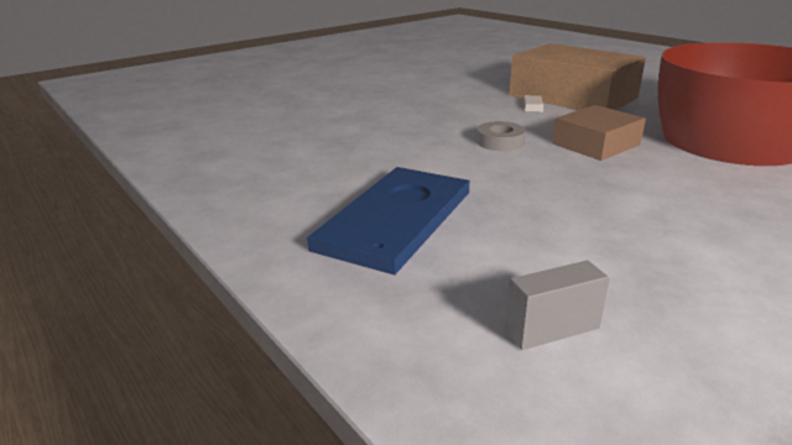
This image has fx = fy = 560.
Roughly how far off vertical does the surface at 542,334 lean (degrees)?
0

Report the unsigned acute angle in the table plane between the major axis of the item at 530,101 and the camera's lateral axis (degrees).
82

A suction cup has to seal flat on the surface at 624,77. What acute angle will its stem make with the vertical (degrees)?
90

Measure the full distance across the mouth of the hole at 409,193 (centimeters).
4

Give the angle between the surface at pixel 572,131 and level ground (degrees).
90

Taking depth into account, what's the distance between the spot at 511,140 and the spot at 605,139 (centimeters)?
11

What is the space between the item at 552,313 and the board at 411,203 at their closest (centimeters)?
11

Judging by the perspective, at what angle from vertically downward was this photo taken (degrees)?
61

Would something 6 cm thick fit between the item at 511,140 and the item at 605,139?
Nope.

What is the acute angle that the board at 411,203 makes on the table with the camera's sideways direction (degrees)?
63

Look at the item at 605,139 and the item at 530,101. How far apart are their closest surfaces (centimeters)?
10

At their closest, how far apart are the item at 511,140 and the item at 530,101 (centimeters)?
11

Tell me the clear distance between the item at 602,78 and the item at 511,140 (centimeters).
16

